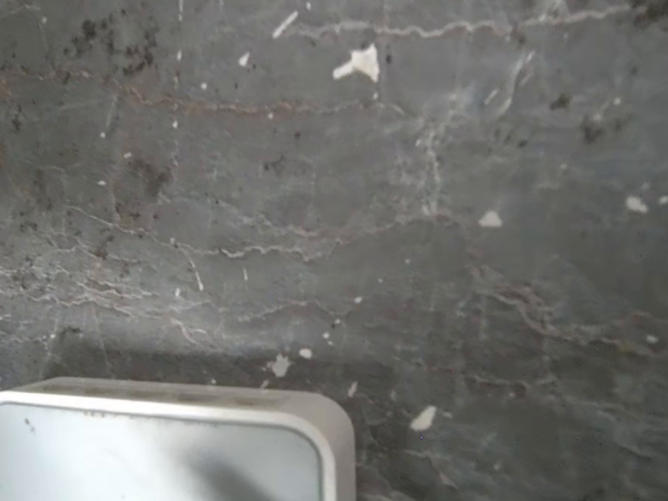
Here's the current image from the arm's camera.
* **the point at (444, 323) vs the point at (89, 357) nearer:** point at (444, 323)
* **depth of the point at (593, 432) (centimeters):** 12
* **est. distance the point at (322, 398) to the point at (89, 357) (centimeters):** 7
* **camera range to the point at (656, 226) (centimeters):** 11
